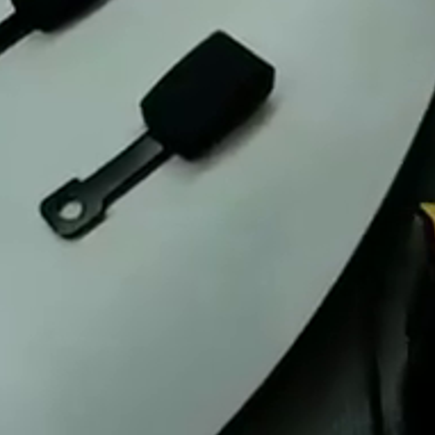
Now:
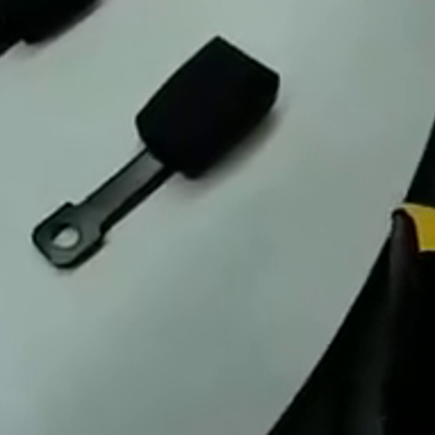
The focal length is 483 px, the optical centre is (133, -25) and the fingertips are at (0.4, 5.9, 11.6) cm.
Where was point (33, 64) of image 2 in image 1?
[47, 52]
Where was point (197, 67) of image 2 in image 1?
[197, 58]
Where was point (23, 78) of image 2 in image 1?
[38, 64]
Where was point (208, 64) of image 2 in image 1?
[208, 57]
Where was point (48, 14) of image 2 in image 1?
[64, 5]
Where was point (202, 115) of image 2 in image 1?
[202, 105]
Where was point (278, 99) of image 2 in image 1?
[274, 90]
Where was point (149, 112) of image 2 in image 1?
[152, 99]
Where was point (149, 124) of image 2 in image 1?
[151, 109]
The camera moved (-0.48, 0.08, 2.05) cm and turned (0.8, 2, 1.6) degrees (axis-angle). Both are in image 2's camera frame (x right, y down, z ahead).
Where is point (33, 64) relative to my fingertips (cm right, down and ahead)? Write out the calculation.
In image 1: (47, 52)
Lens distortion: small
Corrected for the turn = (47, 52) rotated by (-0.8, -2, -1.6) degrees = (32, 62)
Disparity in y = 62 - 64 = -2 px, too small to triangulate
Estimated depth ≈ 31.0 cm
Right of the camera ≈ -6.6 cm
Down from the camera ≈ 5.9 cm
From the fingertips = (right, down, depth) - fingertips = (-6.6, 5.9, 31.0) - (0.4, 5.9, 11.6) = (-7.0, 0.0, 19.4) cm
Between the fingers? no
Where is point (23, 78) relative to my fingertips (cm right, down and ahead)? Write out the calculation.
In image 1: (38, 64)
Lens distortion: small
Corrected for the turn = (38, 64) rotated by (-0.8, -2, -1.6) degrees = (23, 75)
Disparity in y = 75 - 78 = -3 px, too small to triangulate
Estimated depth ≈ 30.1 cm
Right of the camera ≈ -7.1 cm
Down from the camera ≈ 6.6 cm
From the fingertips = (right, down, depth) - fingertips = (-7.1, 6.6, 30.1) - (0.4, 5.9, 11.6) = (-7.5, 0.7, 18.5) cm
Between the fingers? no
